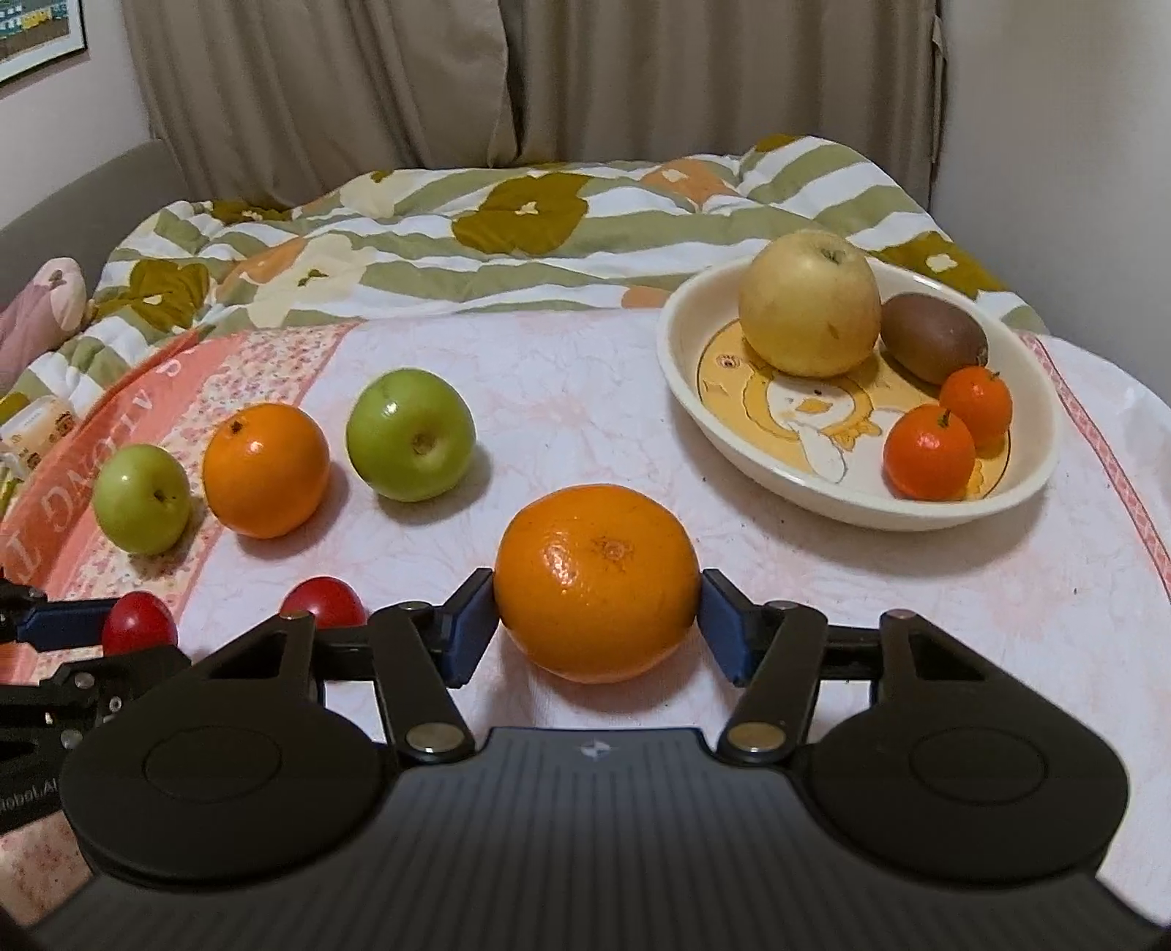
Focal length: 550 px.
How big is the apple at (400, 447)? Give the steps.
True size ≈ 5.1 cm
Edges: (367, 484), (454, 389)
Apparent size = √((454 − 367)² + (484 − 389)²) = 129 px
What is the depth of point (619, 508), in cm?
13.3
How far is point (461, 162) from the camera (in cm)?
113.1
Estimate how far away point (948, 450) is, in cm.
17.4
